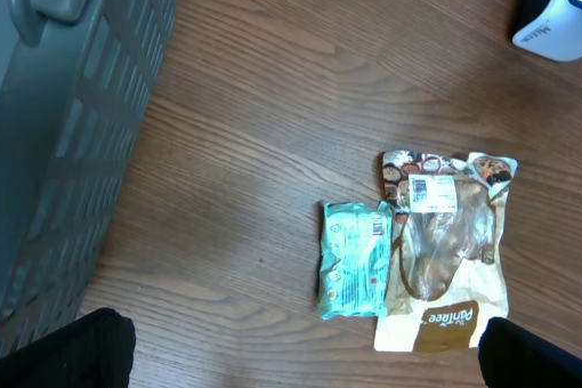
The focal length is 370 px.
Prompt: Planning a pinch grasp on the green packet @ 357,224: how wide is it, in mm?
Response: The green packet @ 357,224 has a width of 69mm.

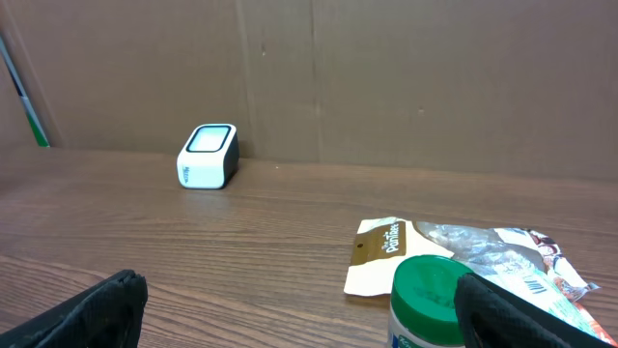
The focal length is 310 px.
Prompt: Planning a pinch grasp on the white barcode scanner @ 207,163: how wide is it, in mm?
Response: The white barcode scanner @ 207,163 has a width of 113mm.

